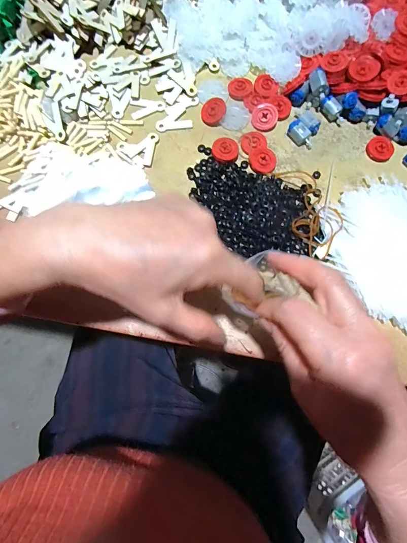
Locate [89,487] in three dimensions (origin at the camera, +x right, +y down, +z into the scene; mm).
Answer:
(-91, 173, 236)

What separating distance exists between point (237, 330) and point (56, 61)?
40.2cm

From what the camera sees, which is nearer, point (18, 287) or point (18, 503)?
point (18, 287)

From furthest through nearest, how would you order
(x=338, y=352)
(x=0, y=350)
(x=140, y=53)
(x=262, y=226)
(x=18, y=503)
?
(x=0, y=350)
(x=140, y=53)
(x=262, y=226)
(x=18, y=503)
(x=338, y=352)

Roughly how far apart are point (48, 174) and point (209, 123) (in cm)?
20.4

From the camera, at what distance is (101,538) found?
20.6cm

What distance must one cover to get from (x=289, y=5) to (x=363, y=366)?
0.443 meters

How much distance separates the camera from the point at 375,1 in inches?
15.71

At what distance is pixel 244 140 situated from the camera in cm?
36.7

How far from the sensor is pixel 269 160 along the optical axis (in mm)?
361

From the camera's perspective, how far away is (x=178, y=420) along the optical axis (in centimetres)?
39.9

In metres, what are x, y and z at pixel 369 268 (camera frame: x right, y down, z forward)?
(0.184, -0.003, 0.327)

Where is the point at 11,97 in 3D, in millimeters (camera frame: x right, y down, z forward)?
(-233, -212, 358)

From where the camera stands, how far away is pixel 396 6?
1.299ft

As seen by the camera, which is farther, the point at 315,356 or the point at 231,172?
the point at 231,172

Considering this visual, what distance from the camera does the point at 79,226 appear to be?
174 millimetres

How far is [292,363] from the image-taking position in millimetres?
198

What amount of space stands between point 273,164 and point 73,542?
1.289ft

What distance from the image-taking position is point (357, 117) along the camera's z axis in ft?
1.230

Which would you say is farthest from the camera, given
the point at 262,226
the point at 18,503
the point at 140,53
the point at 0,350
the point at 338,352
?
the point at 0,350

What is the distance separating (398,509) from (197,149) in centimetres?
37.2

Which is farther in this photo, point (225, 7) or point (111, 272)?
point (225, 7)

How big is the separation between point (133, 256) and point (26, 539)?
0.198 metres
